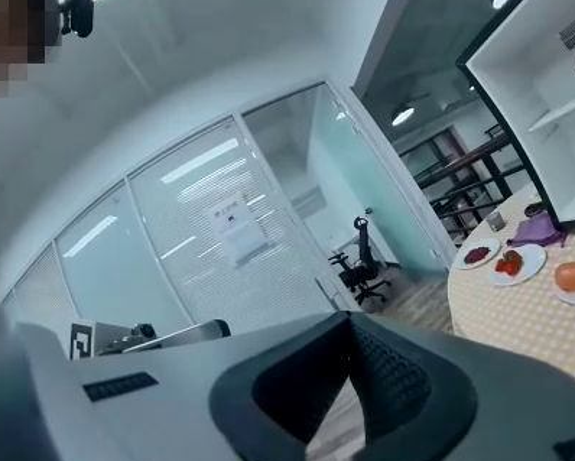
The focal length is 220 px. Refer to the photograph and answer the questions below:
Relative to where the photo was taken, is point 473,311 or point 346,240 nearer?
point 473,311

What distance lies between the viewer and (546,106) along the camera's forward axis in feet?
0.752

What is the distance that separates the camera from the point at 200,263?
5.563ft

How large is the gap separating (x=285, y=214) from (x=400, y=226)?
1.163 m

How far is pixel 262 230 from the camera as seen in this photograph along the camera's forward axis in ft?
5.595

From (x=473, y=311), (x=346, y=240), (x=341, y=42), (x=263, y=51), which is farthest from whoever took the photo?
(x=346, y=240)

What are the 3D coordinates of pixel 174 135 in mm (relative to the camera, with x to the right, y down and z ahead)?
(-1011, -783, 1792)

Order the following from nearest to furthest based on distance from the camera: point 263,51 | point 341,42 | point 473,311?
1. point 473,311
2. point 341,42
3. point 263,51

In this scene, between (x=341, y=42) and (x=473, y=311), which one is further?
(x=341, y=42)

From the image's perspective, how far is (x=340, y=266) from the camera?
279.3 cm

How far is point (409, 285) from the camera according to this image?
2.293 meters

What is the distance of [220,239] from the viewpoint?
1.708 m

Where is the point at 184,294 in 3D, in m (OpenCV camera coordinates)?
(-0.797, 0.480, 1.677)

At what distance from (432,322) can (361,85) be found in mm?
2310

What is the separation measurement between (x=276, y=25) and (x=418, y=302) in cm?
326.7

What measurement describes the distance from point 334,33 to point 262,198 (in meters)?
1.696

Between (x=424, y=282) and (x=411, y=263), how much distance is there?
0.262 m

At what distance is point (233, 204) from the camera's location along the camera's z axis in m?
1.734

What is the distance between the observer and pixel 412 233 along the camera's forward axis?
6.003 ft

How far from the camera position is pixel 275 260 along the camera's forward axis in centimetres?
167.6

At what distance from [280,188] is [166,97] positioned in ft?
4.645

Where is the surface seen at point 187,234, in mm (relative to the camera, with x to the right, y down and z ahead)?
(-777, 39, 1721)
